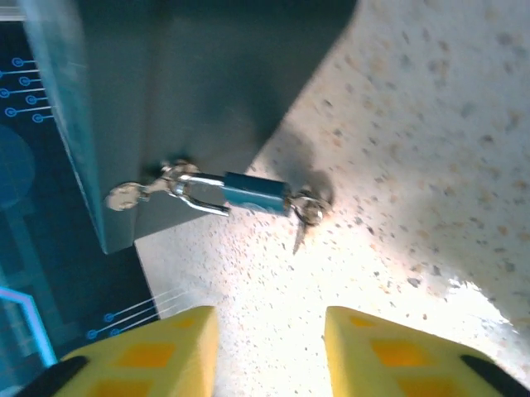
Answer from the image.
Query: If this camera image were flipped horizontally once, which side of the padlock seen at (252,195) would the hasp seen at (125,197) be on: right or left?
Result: right
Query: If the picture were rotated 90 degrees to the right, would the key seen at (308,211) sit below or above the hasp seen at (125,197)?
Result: below
